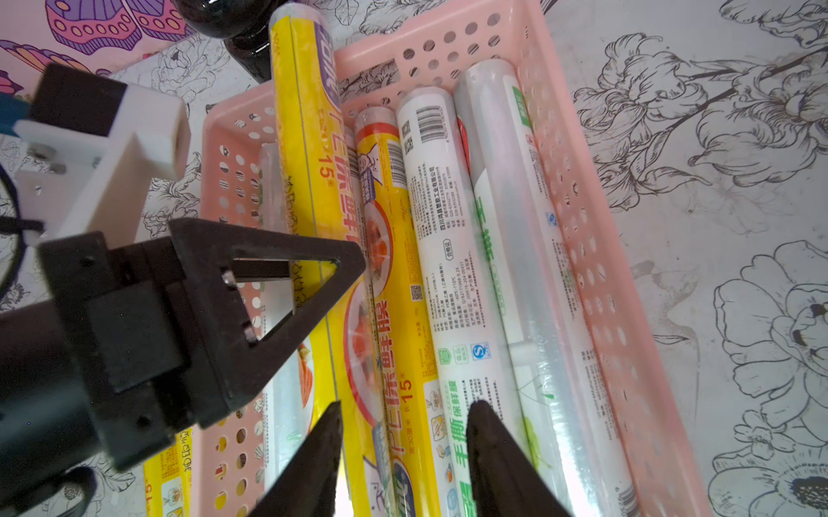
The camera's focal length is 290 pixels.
[request] Where along the depth axis is the pink basket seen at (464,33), counting from the camera?
[reply] 20.0 cm
[request] does the gripper need to shift right to line up with the pink basket
Answer yes or no.
[reply] yes
